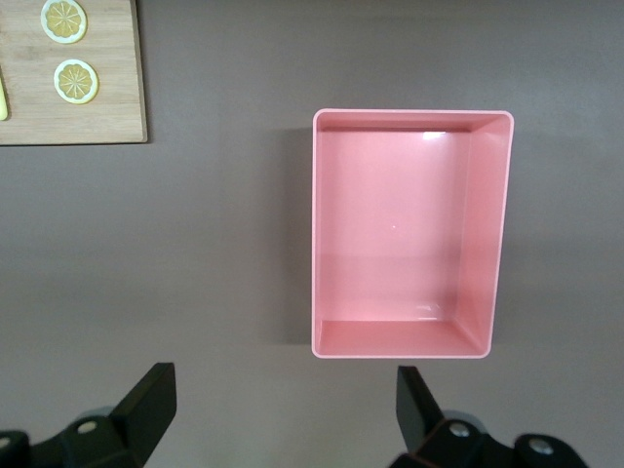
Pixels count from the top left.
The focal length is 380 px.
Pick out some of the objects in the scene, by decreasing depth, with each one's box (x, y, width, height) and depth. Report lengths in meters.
1. pink plastic bin: [312, 109, 202, 249]; 0.565 m
2. lemon slice: [54, 59, 44, 45]; 0.519 m
3. wooden cutting board: [0, 0, 147, 145]; 0.513 m
4. lemon slice: [41, 0, 46, 44]; 0.507 m

